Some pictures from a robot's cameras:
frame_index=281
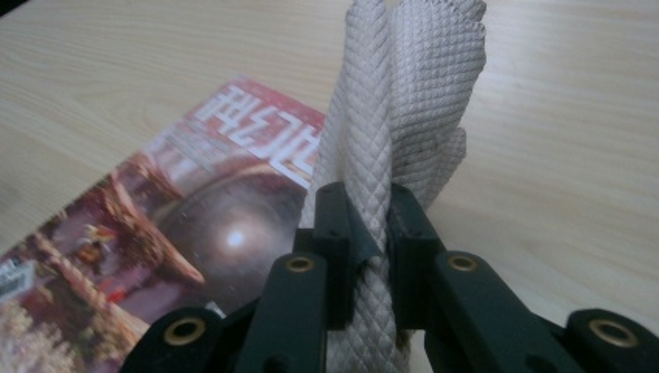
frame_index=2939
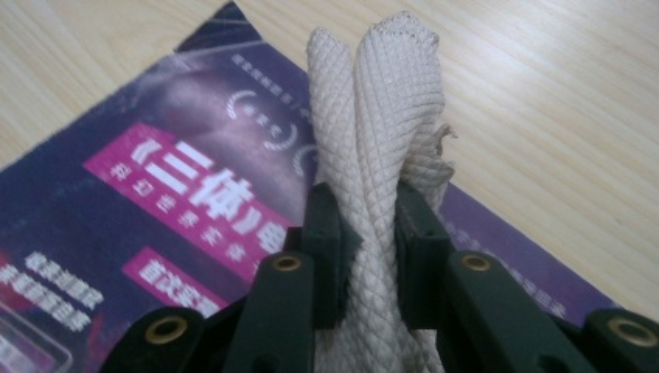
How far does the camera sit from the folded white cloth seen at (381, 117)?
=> approx. 9.1 cm
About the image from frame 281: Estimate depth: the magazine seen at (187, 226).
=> approx. 20.2 cm
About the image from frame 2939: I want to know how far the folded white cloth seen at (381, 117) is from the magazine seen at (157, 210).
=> approx. 7.9 cm
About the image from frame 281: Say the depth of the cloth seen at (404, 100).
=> approx. 9.9 cm
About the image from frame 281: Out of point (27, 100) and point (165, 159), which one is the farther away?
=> point (27, 100)
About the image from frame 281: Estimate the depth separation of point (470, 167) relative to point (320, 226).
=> approx. 12.8 cm
